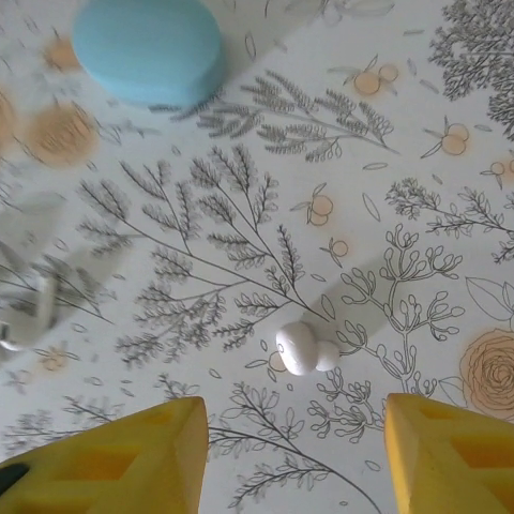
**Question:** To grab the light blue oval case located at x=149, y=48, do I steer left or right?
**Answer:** left

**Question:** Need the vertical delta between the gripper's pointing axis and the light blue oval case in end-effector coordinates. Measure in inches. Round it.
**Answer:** 3 inches up

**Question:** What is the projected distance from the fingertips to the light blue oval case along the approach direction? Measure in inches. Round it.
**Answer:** 4 inches

